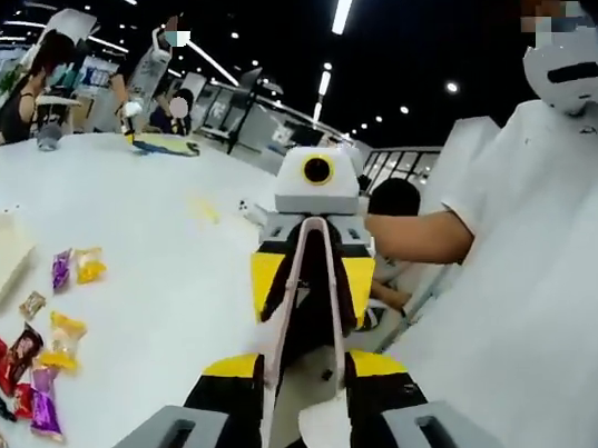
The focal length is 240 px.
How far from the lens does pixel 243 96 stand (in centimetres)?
183.3

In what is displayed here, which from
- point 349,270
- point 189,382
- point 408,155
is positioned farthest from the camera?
point 408,155

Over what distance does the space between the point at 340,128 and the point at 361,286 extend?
6.794m

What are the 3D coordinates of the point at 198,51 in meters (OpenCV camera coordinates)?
(-2.353, -4.177, 4.133)

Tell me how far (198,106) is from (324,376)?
6.209 metres

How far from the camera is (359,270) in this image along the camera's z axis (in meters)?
0.131

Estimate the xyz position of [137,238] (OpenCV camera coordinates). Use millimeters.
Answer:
(-311, 22, 378)

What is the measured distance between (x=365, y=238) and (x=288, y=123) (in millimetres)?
5834

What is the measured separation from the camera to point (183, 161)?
1016 mm

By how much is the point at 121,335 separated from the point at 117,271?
121mm

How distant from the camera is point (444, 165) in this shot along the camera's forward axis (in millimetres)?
2475

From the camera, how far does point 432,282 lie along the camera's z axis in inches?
52.86

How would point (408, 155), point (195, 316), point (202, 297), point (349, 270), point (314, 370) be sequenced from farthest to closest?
point (408, 155) → point (314, 370) → point (202, 297) → point (195, 316) → point (349, 270)

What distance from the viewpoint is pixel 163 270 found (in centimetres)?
34.4

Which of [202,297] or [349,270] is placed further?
[202,297]

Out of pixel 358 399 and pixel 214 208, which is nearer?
pixel 358 399

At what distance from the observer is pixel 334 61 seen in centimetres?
344.4

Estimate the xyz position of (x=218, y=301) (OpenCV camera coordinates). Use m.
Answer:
(-0.130, 0.124, 0.350)

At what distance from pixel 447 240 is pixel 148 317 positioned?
0.449 meters

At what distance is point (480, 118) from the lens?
2.008 m

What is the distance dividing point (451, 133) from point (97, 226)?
3.595 metres

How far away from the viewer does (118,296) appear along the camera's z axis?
0.247 meters
